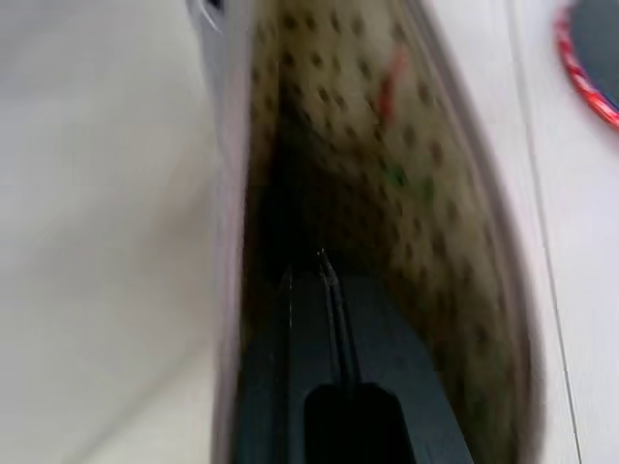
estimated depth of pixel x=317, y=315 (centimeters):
7
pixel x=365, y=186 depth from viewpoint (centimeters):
10
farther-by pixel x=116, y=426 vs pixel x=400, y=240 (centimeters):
5
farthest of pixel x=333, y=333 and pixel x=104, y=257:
pixel x=104, y=257
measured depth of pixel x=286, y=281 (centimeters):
7
